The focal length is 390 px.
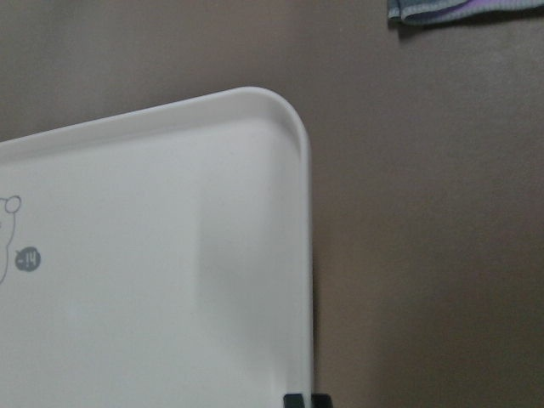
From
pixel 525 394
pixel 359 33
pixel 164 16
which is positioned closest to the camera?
pixel 525 394

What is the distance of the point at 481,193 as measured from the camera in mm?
239

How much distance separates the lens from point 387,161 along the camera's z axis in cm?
26.4

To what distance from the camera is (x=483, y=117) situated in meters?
0.244

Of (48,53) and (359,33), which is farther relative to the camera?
(48,53)

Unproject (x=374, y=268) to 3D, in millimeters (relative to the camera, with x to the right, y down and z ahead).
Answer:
(67, 43, 259)

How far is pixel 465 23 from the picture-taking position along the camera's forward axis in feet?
0.836

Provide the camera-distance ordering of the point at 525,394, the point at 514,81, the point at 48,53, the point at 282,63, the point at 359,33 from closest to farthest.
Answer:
the point at 525,394 → the point at 514,81 → the point at 359,33 → the point at 282,63 → the point at 48,53

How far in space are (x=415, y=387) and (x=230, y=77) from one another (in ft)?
0.856

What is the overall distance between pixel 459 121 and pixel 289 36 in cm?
14.3

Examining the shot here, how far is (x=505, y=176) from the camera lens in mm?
235

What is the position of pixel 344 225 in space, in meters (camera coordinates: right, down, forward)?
(0.049, 0.016, 0.270)

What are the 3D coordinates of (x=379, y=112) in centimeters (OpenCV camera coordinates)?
(7.3, -6.2, 27.0)

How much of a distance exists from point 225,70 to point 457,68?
0.176 meters

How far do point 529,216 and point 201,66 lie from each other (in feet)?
0.875

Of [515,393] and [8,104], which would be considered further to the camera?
[8,104]

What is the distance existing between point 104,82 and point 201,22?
11.6 centimetres

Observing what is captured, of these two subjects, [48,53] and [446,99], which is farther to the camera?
[48,53]

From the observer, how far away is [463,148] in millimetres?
246

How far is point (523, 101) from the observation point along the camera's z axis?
0.236 m

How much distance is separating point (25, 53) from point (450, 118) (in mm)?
447

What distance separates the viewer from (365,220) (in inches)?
10.44

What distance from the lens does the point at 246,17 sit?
12.74 inches
